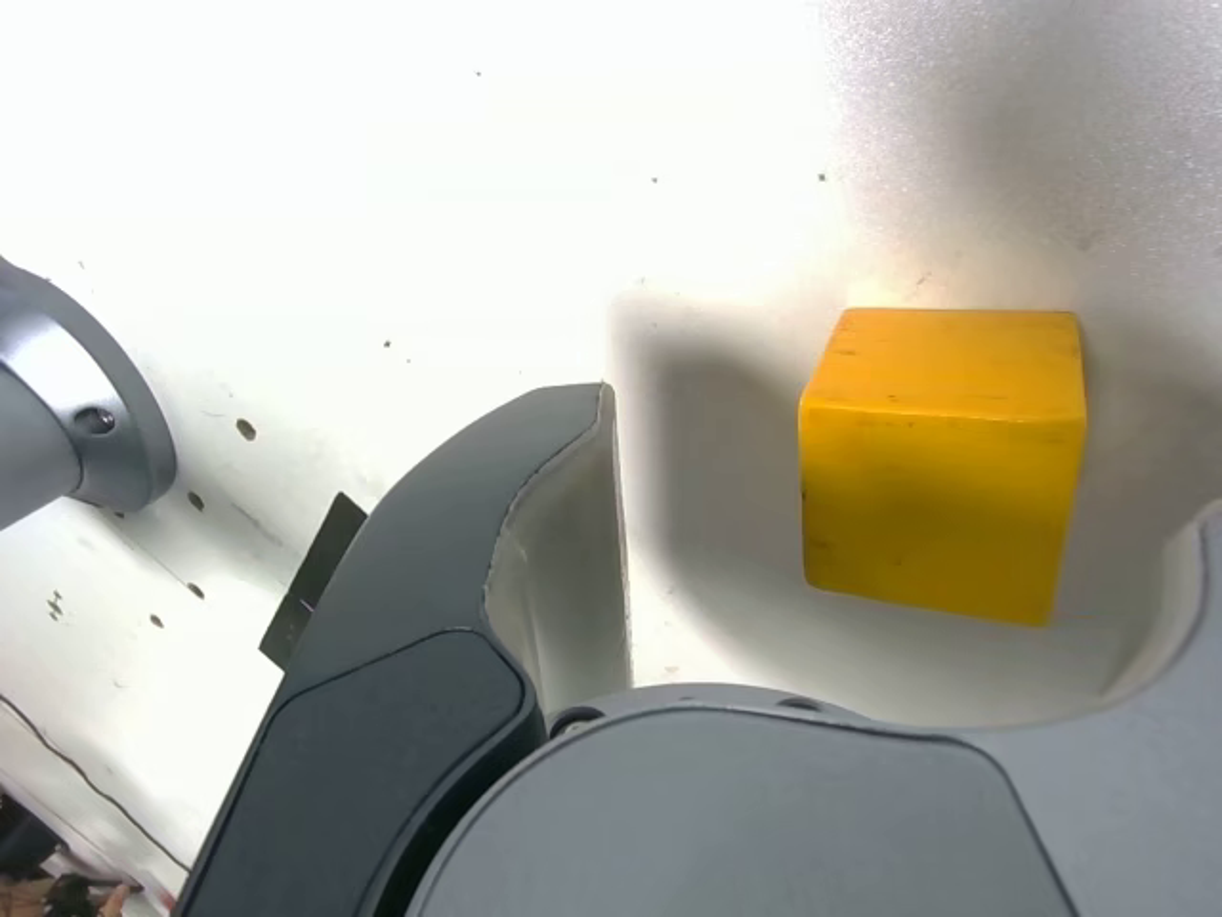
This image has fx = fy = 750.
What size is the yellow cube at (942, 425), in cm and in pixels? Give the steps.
Physical span ≈ 5.3 cm
Edge pixels: (939, 609), (944, 312)
Apparent span = √((944 - 939)² + (609 - 312)²) = 297 px
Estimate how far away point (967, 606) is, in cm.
12.6
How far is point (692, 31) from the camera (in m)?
0.135
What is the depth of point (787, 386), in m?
0.164
